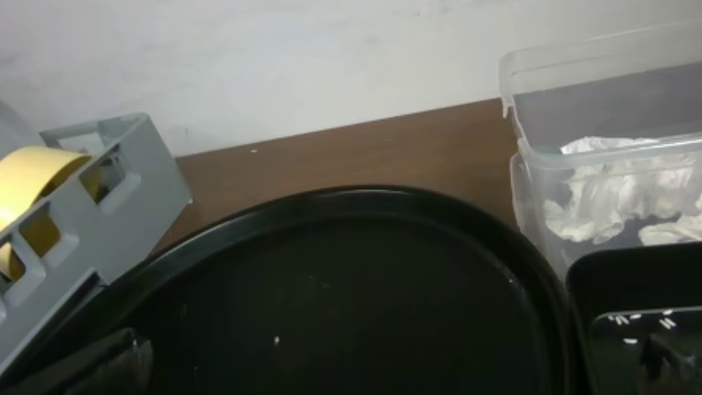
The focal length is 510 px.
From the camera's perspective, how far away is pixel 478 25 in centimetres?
55.5

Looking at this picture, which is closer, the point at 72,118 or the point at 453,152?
the point at 453,152

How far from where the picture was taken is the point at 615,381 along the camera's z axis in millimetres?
257

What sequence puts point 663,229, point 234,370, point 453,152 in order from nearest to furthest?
point 663,229
point 234,370
point 453,152

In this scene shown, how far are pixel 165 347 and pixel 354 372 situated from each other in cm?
15.0

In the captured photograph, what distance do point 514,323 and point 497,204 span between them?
5.39 inches

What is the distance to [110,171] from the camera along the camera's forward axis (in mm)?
480

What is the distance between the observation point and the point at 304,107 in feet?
2.102

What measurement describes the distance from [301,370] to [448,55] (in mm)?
400

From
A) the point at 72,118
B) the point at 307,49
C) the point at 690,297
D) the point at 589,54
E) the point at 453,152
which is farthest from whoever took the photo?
the point at 72,118

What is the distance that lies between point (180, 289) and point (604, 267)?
0.321 m

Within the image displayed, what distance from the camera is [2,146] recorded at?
0.544 m

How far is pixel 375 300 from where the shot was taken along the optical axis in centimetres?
35.5

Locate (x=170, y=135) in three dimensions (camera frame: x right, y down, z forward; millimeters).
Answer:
(-238, -83, 690)

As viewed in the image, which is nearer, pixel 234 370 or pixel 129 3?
pixel 234 370

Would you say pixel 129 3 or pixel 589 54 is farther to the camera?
pixel 129 3

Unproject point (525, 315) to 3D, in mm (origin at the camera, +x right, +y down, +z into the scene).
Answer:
(107, 72, 306)

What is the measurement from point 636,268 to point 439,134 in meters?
0.308

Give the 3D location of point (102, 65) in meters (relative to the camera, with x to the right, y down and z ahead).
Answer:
(-0.308, -0.166, 0.648)

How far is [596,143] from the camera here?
40.7cm

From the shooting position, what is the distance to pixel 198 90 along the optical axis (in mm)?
648

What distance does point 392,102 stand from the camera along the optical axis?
0.620 metres

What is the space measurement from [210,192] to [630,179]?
0.444 m
